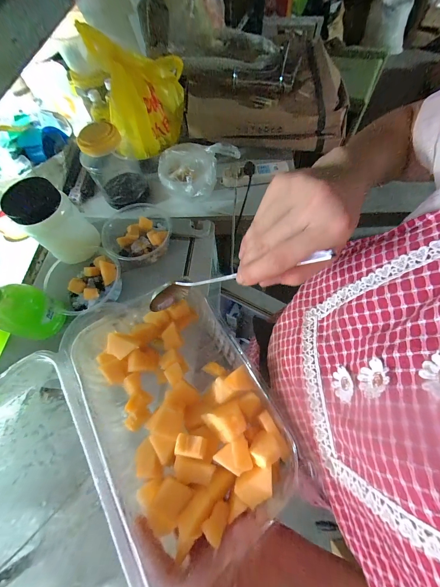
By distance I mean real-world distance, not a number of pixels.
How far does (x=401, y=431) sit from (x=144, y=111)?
810 millimetres

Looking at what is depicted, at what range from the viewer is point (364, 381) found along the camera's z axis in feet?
0.574

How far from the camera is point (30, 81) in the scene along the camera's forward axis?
91.7cm

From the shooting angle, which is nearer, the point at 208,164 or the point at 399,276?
the point at 399,276

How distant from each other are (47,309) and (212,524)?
0.401 metres

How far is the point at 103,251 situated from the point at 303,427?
1.411ft

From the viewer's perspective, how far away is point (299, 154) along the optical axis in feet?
2.366

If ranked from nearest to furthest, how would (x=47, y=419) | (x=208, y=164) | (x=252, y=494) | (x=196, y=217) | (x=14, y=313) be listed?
(x=252, y=494) → (x=47, y=419) → (x=14, y=313) → (x=208, y=164) → (x=196, y=217)

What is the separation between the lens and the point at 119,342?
288 mm

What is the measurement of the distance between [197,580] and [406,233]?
1.088 ft

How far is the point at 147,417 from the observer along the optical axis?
278 millimetres

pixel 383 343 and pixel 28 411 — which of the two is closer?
pixel 383 343

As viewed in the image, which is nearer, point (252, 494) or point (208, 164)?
point (252, 494)

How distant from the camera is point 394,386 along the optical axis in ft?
0.517

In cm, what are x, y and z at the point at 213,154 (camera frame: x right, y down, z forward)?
(-1.6, -37.0, 62.7)

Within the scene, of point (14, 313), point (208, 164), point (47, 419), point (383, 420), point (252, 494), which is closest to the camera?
point (383, 420)

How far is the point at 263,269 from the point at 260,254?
0.015 m

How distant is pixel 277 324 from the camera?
29.2 centimetres

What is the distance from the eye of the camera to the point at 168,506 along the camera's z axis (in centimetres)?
22.3

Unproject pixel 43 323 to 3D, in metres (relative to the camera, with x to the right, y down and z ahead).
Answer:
(-0.314, 0.053, 0.419)

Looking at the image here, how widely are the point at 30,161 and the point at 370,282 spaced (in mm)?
808

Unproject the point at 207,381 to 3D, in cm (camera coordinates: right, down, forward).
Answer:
(-1.7, 11.4, 30.7)

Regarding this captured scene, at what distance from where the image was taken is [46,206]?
416 mm
